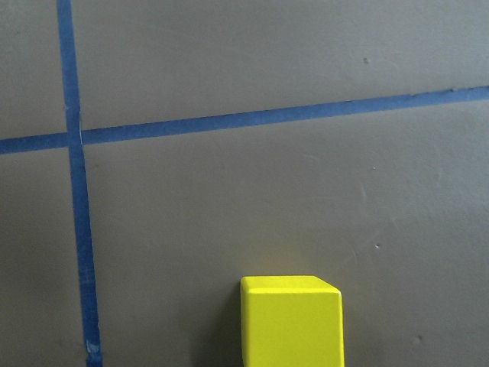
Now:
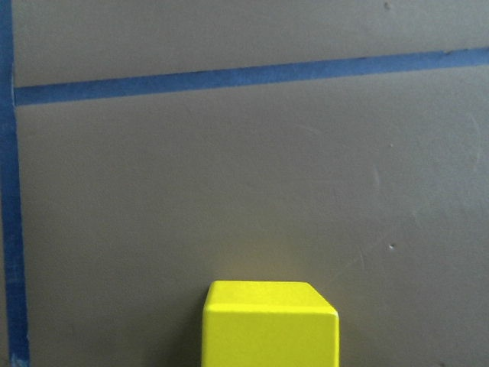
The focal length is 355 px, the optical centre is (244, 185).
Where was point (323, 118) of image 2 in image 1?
[321, 148]
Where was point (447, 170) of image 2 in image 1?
[417, 185]
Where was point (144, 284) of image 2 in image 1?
[188, 281]
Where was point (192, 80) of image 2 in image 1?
[220, 122]
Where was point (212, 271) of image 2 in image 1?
[240, 269]
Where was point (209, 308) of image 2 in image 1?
[250, 291]
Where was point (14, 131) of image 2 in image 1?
[82, 165]
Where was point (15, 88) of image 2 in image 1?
[82, 130]
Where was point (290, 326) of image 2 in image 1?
[307, 302]
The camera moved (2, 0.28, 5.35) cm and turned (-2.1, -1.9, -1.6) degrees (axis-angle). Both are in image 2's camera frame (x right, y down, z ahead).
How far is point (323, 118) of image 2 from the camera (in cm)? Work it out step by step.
In image 1: (321, 148)
Lens distortion: small
Corrected for the turn = (321, 148) rotated by (2.1, 1.9, 1.6) degrees = (335, 137)
Parallax in y = 137 − 118 = 19 px
Pixels from centre = 137 − 185 = -48 px
Depth = (focal length × move down − pixels from centre × move ahead) ÷ parallax = (355 × 0.28 − (-48) × 5.35) ÷ 19 = (99.4 − (-256.8)) ÷ 19 = 356.2 ÷ 19 = 18.7 cm
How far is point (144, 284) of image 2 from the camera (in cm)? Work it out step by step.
In image 1: (188, 281)
Lens distortion: small
Corrected for the turn = (188, 281) rotated by (2.1, 1.9, 1.6) degrees = (198, 265)
Parallax in x = 198 − 144 = 54 px
Pixels from centre = 198 − 244 = -46 px
Depth = (focal length × move right − pixels from centre × move ahead) ÷ parallax = (355 × 2 − (-46) × 5.35) ÷ 54 = (710 − (-246.1)) ÷ 54 = 956.1 ÷ 54 = 17.7 cm
